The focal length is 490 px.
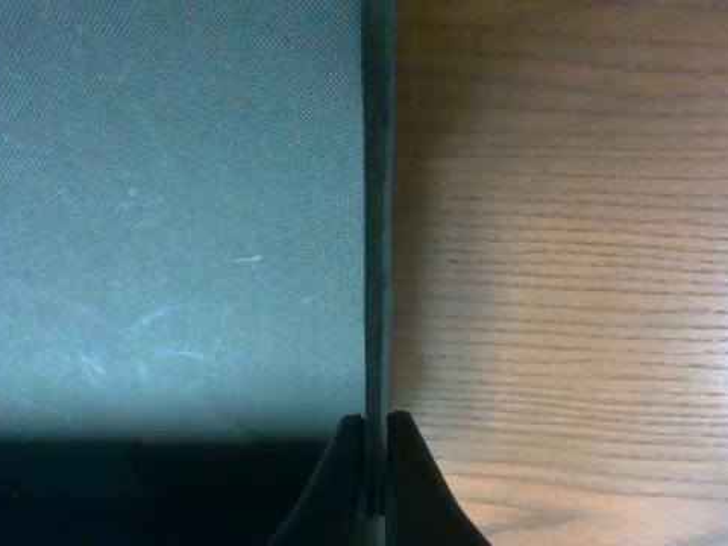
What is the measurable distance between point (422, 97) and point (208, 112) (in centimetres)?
5.1

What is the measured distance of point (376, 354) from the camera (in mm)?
148

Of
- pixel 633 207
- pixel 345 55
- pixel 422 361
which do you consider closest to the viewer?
pixel 345 55

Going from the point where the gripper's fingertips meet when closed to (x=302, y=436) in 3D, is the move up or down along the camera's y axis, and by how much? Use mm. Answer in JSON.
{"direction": "down", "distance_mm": 20}

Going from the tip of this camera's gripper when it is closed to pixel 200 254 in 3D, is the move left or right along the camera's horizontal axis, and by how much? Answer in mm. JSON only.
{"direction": "left", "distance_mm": 45}

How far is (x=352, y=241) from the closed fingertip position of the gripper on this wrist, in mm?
56

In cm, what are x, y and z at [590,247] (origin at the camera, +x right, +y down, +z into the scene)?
(6.4, -0.7, 13.8)

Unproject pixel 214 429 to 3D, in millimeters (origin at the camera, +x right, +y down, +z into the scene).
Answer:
(-50, 52, 164)

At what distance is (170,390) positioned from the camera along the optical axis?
0.158 metres

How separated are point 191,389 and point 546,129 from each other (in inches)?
5.08

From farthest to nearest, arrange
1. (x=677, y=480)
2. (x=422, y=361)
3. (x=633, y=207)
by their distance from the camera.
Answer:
(x=677, y=480) → (x=422, y=361) → (x=633, y=207)

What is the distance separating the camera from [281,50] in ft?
0.359

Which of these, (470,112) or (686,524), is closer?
(470,112)

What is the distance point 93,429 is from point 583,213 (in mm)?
170

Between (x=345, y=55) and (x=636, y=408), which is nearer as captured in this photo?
(x=345, y=55)

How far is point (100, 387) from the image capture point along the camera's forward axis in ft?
0.521

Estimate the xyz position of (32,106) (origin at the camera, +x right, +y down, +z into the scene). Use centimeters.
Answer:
(-7.9, -4.0, 11.7)

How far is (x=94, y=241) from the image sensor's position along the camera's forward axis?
5.30 inches

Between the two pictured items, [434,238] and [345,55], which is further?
[434,238]

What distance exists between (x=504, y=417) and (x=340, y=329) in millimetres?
69

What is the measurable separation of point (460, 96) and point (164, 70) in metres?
0.069

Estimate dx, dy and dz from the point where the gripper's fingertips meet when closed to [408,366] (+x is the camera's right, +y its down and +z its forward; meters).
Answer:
(0.014, -0.004, 0.064)

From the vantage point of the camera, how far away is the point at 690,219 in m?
0.133

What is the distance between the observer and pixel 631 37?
11.2 centimetres

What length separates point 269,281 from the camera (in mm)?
138

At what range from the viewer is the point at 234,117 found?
11.7cm
